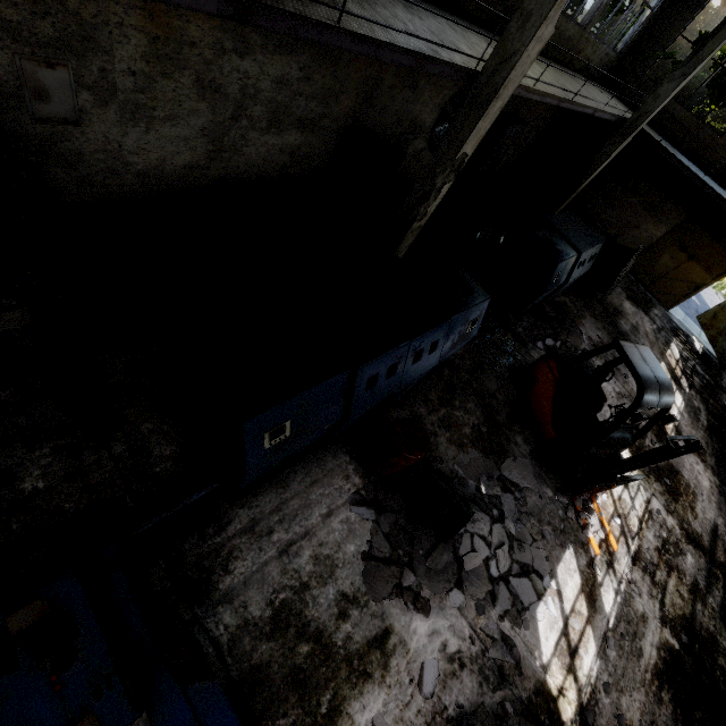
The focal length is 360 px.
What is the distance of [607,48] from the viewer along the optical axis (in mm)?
12672

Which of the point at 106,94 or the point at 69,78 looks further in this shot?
the point at 106,94

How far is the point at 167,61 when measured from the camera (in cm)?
533

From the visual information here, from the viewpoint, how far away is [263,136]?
23.9 feet

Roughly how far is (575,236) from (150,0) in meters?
10.5

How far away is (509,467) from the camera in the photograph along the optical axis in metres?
7.13

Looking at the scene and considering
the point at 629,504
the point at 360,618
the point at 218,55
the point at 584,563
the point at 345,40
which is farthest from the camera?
the point at 629,504

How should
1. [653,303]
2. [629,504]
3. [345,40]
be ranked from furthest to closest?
[653,303]
[629,504]
[345,40]

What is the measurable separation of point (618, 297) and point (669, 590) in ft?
35.7

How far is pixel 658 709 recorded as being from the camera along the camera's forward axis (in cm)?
576

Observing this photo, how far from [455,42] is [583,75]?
10774 mm

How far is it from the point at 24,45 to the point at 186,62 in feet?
6.37

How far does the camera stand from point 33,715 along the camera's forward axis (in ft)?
7.06

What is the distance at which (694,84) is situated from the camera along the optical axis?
15.2 metres

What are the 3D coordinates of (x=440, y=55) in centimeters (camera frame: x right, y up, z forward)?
(111, 441, 520)

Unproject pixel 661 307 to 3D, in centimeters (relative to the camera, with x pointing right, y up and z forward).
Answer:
(1312, 241, 1593)

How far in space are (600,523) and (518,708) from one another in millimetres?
3946

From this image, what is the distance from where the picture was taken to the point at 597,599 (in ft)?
20.9

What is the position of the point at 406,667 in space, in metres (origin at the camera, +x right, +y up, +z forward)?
(0.55, -3.85, 4.59)

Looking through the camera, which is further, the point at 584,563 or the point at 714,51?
the point at 714,51

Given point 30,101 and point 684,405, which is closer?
point 30,101

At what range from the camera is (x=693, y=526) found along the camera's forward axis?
8633 mm

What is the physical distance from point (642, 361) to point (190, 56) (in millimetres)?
9074
